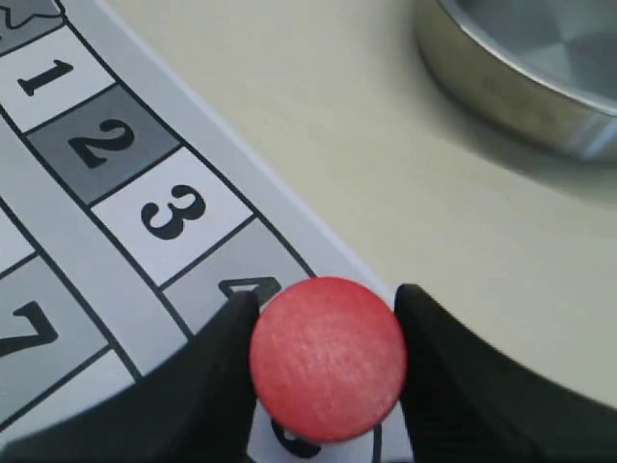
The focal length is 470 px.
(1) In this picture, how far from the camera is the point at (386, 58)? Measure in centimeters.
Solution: 23.7cm
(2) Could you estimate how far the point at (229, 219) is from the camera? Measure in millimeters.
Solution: 184mm
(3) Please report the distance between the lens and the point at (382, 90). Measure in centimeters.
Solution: 22.6cm
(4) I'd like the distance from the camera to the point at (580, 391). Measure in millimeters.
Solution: 165mm
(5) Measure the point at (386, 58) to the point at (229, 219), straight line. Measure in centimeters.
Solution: 11.8cm
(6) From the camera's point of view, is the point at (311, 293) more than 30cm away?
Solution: Nope
